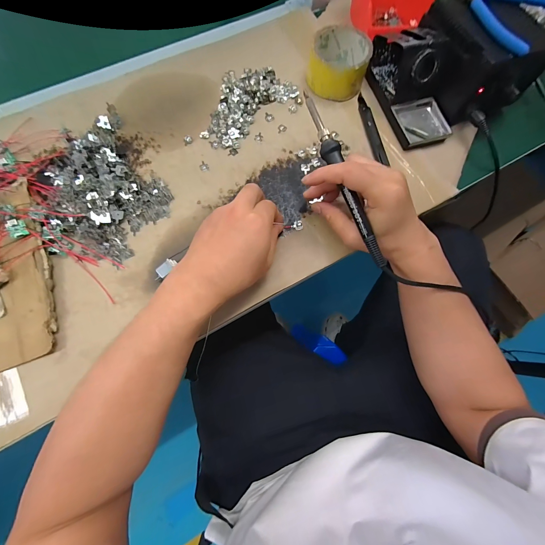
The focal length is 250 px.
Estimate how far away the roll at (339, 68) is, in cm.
36.9
